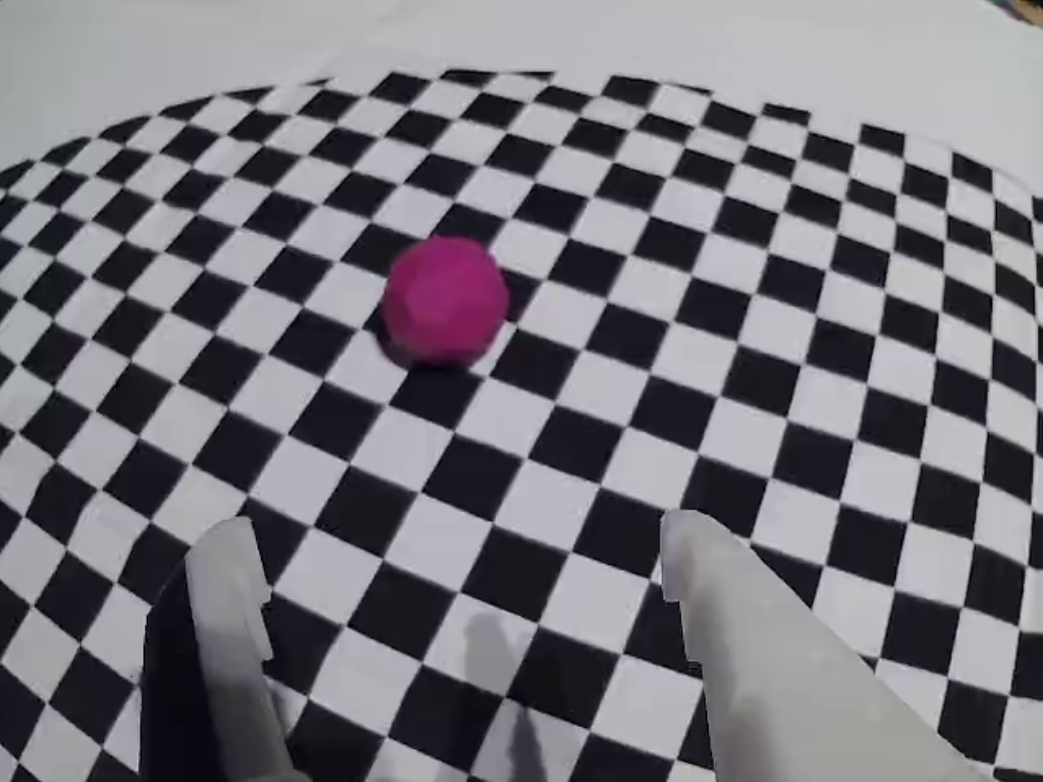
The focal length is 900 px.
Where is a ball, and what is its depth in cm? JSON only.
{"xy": [445, 295], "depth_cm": 22.2}
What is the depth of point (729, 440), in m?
0.236
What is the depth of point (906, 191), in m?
0.308
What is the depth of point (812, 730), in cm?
7.2
